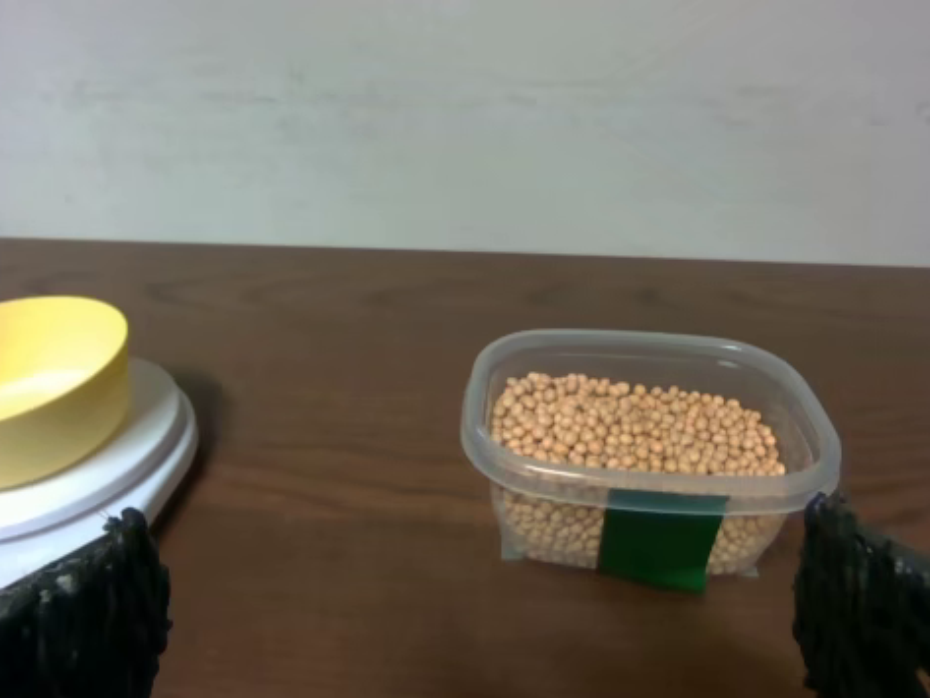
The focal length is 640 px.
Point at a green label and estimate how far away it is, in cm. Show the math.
Pixel: (655, 541)
Edge pixels: (605, 524), (713, 546)
Apparent span = √((713 - 605)² + (546 - 524)²) = 110 px
Physical span ≈ 4.6 cm
Depth = focal length · physical span / apparent span = 640 · 4.6 / 110 = 26.8 cm
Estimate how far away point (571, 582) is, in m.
0.295
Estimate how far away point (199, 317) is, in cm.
52.6
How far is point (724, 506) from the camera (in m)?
0.247
